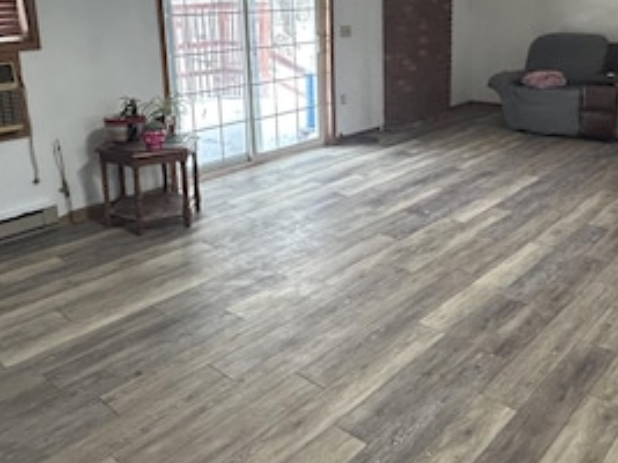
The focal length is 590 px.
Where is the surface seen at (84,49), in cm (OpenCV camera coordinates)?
(-143, -118, 363)

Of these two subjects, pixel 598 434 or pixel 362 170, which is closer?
pixel 598 434

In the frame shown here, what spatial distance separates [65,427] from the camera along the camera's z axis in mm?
2145

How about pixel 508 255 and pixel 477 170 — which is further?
pixel 477 170

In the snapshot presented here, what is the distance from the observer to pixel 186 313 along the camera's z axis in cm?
279

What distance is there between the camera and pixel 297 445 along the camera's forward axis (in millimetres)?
2016

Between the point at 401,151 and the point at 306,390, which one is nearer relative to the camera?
the point at 306,390

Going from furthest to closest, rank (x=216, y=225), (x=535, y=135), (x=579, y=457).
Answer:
(x=535, y=135) → (x=216, y=225) → (x=579, y=457)

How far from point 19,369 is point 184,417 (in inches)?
30.1

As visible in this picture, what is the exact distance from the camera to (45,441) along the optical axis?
2.09 metres

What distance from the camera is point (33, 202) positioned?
12.1 ft

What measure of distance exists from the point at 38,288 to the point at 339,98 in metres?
3.29

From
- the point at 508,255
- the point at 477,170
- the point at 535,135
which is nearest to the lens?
the point at 508,255

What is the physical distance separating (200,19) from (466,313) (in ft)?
9.44

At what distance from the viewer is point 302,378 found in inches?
91.5

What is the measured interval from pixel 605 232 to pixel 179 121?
2.93 m

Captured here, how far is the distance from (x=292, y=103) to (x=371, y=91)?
3.40ft

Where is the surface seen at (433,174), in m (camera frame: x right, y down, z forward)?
(0.98, -0.48, 4.54)

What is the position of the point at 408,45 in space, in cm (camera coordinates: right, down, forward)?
(106, -201, 596)

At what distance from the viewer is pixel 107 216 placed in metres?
3.81

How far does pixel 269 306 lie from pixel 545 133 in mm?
3911

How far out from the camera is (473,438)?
2006 millimetres

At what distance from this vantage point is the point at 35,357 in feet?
8.25
